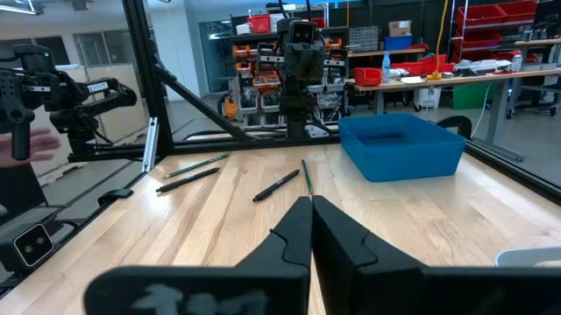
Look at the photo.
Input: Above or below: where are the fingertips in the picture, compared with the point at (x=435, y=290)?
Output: Above.
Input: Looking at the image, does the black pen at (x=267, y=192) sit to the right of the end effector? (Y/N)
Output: N.
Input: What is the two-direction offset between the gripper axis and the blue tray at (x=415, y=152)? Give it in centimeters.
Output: Right by 22.2 centimetres, down by 10.8 centimetres.
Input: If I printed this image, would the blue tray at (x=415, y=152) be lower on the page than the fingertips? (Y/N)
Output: N.
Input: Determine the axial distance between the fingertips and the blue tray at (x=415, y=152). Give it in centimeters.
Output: 37.0 centimetres.
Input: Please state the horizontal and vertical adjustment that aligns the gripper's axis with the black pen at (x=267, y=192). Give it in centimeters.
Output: Left by 3.7 centimetres, down by 17.8 centimetres.
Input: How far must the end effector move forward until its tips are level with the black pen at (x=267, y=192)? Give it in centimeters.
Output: 35.8 centimetres.
